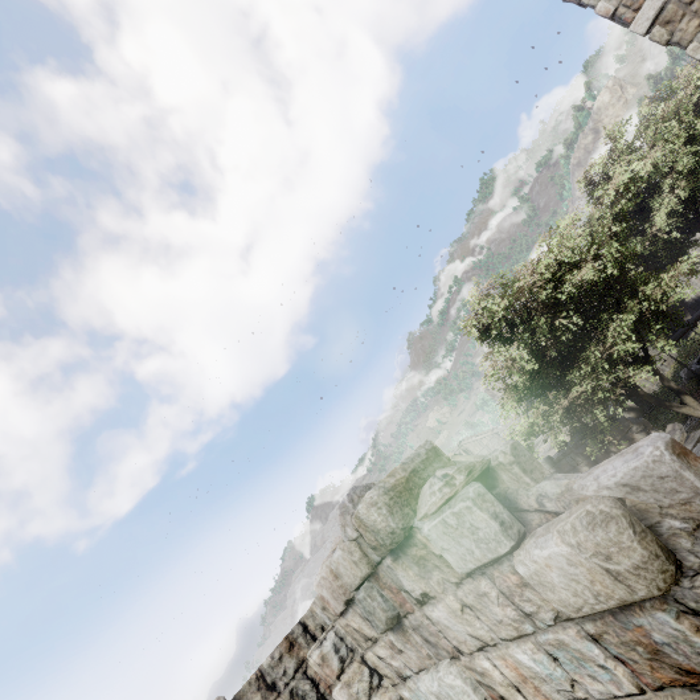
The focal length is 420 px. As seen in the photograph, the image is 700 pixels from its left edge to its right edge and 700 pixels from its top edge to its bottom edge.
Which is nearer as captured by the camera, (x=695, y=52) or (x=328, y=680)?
(x=328, y=680)

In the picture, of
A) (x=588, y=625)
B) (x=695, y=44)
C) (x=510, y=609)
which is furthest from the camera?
(x=695, y=44)

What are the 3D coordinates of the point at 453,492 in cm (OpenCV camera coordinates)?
(63, 86, 245)

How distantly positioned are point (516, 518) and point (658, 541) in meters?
0.67

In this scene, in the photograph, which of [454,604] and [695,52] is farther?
[695,52]

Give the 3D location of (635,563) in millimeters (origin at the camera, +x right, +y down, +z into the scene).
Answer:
(1185, 880, 1636)

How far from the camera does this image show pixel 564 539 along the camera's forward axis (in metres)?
1.83

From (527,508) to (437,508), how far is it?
532 millimetres

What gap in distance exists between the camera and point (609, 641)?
1.94m

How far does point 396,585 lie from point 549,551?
167 centimetres

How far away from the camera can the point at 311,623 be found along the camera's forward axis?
4615 mm

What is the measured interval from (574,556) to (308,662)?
3746 millimetres

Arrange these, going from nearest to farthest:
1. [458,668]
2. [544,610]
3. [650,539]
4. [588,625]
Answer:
1. [650,539]
2. [588,625]
3. [544,610]
4. [458,668]

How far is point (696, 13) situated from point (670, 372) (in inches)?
707

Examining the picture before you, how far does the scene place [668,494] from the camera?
1.92 meters

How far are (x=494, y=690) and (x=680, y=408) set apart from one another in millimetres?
11866

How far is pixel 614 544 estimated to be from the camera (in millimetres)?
1674

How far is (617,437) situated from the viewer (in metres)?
11.3

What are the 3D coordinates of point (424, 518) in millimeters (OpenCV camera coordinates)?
(493, 1099, 2667)

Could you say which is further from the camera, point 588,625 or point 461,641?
point 461,641

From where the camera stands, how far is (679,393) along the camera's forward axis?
1146 centimetres

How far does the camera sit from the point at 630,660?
190 centimetres

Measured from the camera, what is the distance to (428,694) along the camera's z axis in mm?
3311
